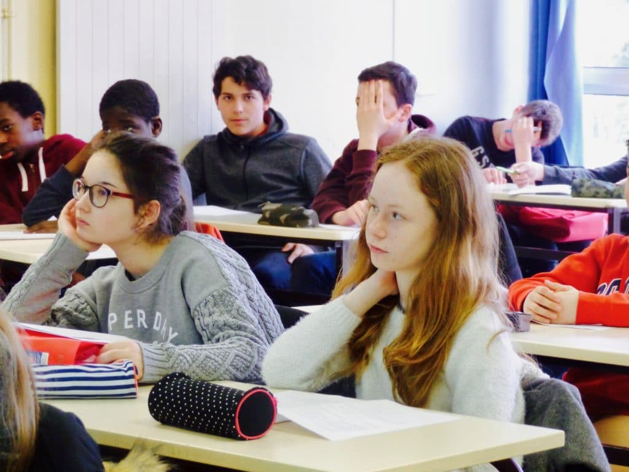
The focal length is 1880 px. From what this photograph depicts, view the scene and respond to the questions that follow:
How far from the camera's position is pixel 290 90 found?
32.8 feet

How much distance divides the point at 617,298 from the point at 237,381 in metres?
1.08

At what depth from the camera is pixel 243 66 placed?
344 inches

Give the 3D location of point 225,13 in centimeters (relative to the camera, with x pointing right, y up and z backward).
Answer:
(-45, 112, -949)

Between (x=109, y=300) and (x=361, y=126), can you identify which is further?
(x=361, y=126)

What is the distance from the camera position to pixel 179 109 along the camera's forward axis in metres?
9.10

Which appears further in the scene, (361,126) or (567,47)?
(567,47)

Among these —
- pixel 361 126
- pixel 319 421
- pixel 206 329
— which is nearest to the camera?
pixel 319 421

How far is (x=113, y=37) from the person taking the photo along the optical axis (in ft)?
28.0

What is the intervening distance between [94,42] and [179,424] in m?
5.92

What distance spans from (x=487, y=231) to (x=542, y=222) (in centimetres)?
562

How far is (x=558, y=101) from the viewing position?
12.4 metres

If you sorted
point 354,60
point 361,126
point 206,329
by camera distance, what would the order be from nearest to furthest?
1. point 206,329
2. point 361,126
3. point 354,60

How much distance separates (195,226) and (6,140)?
131 inches

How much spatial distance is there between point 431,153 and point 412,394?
439 millimetres

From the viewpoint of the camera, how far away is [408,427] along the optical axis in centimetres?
263

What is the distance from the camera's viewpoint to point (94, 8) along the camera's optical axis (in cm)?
836

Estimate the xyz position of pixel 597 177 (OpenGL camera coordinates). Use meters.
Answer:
(1.49, 0.31, -9.92)

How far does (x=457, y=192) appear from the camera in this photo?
327cm

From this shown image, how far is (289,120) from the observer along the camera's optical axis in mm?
10052

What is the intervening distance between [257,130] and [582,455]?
241 inches

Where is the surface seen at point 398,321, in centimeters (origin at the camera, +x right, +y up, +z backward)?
(15, -15, -335)
